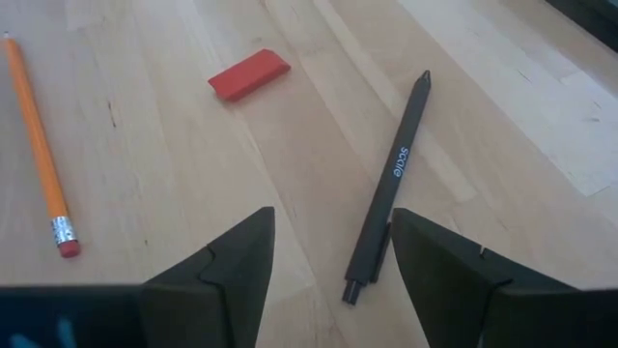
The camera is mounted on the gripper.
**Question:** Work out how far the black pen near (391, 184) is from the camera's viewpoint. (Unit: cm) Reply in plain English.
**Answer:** Relative to the camera, the black pen near (391, 184) sits at a depth of 15.7cm.

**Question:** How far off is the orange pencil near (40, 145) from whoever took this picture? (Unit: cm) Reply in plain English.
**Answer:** From the viewpoint of this photo, the orange pencil near (40, 145) is 17.6cm away.

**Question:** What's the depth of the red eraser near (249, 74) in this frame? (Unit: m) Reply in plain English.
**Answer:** The range from the camera to the red eraser near (249, 74) is 0.197m.

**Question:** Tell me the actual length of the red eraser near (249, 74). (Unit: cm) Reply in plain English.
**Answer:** The maximum extent of the red eraser near (249, 74) is roughly 4.8cm.

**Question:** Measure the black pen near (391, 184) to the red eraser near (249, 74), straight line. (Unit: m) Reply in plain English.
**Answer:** From the black pen near (391, 184) to the red eraser near (249, 74) it is 0.110m.

